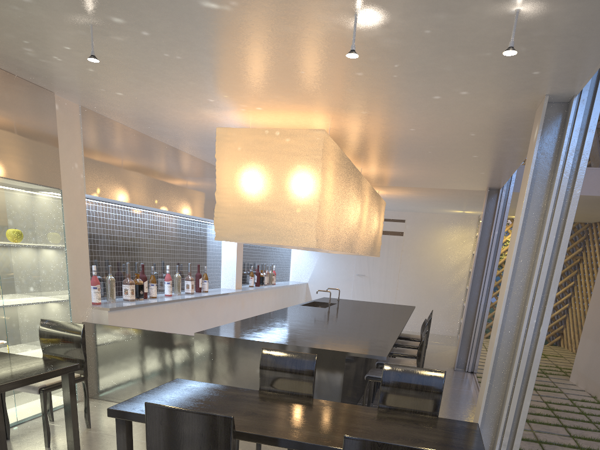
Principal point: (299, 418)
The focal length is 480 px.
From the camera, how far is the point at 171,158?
2.66 m

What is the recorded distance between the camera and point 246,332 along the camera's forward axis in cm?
216

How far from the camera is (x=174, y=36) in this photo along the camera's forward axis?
1.24 meters

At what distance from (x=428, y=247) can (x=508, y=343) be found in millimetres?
3759

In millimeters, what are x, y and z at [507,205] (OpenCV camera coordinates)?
(1355, -1389, 3145)

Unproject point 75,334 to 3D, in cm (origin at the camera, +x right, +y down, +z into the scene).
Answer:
(-84, -32, 180)

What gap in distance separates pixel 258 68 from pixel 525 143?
1226mm

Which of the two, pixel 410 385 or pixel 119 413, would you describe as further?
pixel 410 385

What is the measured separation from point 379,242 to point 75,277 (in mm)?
2527

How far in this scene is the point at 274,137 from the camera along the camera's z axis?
1846mm

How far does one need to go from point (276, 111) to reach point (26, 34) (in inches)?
33.2

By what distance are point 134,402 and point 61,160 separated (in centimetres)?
130

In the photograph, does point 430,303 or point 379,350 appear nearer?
point 379,350

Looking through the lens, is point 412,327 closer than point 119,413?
No

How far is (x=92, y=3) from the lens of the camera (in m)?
1.10

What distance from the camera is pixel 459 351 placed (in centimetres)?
349

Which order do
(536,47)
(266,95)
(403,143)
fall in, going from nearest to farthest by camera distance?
1. (536,47)
2. (266,95)
3. (403,143)

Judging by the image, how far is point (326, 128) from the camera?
2.02 metres

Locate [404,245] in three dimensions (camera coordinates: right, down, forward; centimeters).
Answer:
(112, -185, 516)

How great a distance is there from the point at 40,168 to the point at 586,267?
16.0 feet

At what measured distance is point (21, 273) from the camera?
181 cm

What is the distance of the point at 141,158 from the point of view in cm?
240

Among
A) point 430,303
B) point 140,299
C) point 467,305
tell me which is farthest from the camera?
point 430,303
